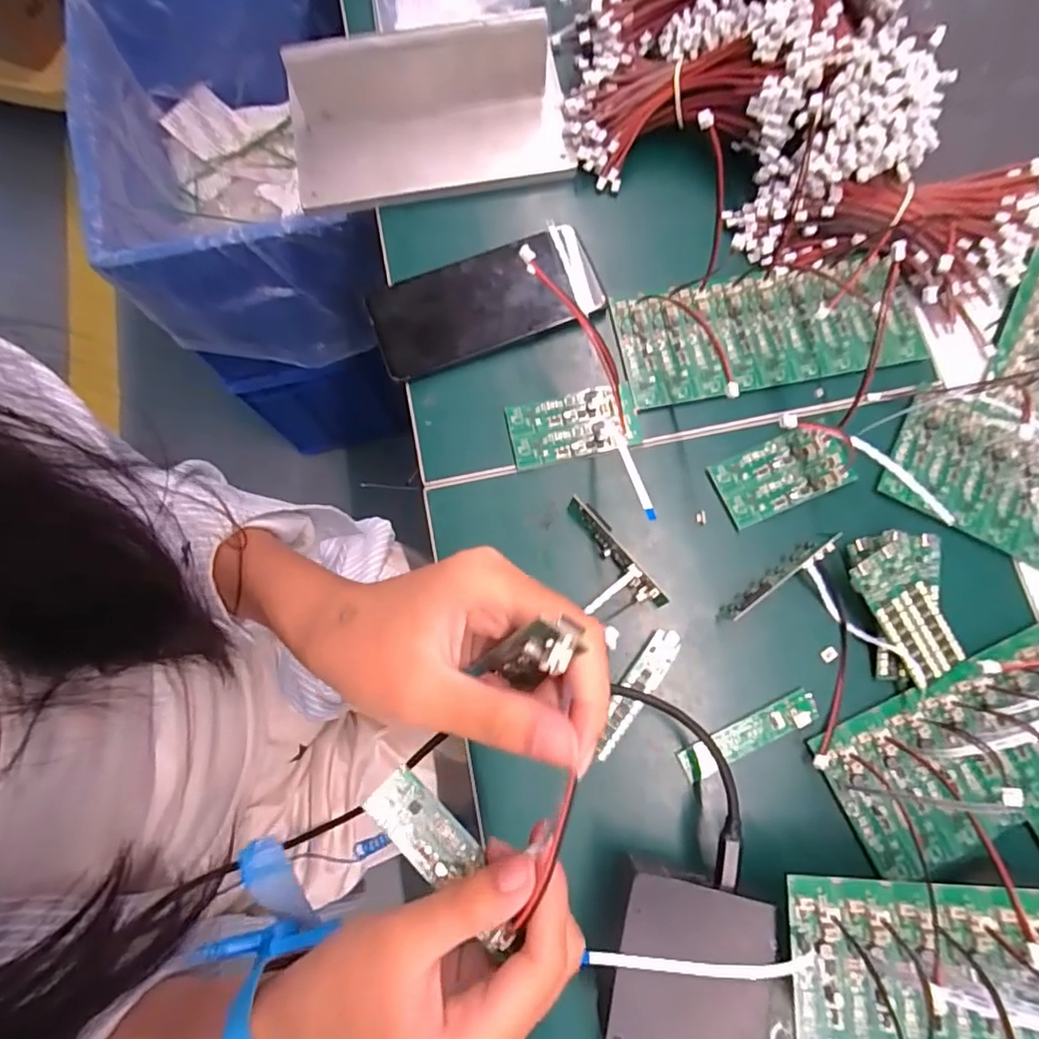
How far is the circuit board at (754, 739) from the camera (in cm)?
32.9
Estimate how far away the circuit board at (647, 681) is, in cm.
33.6
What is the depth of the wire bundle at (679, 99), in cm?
39.4
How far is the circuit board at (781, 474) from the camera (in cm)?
36.1
